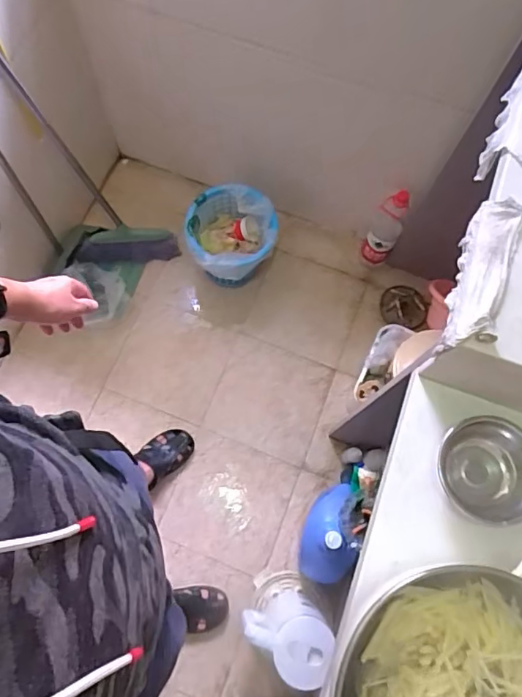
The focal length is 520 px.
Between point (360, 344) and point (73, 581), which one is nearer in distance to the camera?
point (73, 581)

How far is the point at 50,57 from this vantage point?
4.135 feet

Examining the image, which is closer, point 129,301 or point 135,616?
point 135,616

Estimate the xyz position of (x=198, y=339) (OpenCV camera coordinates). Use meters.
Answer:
(-0.187, -0.028, 1.508)

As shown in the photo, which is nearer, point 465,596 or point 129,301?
point 465,596

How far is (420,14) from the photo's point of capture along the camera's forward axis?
0.954m

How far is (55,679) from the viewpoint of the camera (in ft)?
0.951

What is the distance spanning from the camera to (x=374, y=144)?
4.331 ft

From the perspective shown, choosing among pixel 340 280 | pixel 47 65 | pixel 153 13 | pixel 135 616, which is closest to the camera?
pixel 135 616

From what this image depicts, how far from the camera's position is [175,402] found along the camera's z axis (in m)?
1.428

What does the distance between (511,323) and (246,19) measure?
945 millimetres

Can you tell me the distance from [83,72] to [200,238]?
503mm

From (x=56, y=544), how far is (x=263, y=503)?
1122mm

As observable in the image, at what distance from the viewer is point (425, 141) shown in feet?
4.046

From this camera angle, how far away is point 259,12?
1160 mm

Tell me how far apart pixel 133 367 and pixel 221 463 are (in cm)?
35.9

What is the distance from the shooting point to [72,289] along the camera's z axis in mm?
687

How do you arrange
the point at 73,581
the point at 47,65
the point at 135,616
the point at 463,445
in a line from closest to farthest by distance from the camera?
the point at 73,581 → the point at 135,616 → the point at 463,445 → the point at 47,65

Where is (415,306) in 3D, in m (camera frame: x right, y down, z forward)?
(0.468, -0.130, 1.586)

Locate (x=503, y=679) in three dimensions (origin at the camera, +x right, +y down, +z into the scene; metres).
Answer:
(0.264, 0.361, 0.581)

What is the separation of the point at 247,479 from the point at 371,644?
0.841 metres

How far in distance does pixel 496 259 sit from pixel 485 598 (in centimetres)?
38.8

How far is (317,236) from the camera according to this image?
5.159ft
